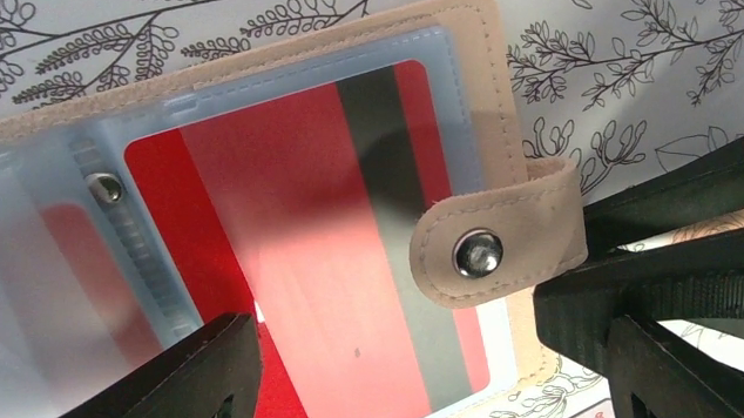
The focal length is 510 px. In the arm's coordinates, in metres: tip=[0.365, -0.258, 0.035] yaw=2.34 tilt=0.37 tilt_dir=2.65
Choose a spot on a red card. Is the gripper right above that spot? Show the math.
Red card: pixel (291, 184)
Going straight down, the gripper lands at: (407, 287)
Offset right in the picture ≈ -0.022 m
Offset up in the picture ≈ 0.027 m
Picture right, in the arm's axes = (cos(yaw), sin(yaw)) = (cos(2.34), sin(2.34)) = (-0.696, 0.718)
Picture up, in the arm's axes = (-sin(yaw), cos(yaw)) = (-0.718, -0.696)
Move = offset right × picture right + offset up × picture up = -0.022 × (-0.696, 0.718) + 0.027 × (-0.718, -0.696) = (-0.004, -0.035) m
Goal = tip + move = (0.365, -0.258) + (-0.004, -0.035) = (0.361, -0.293) m
Length of the move = √((-0.004)² + (-0.035)²) = 0.035 m
Lined up (within 0.02 m)? 0.035 ≥ 0.02, so no
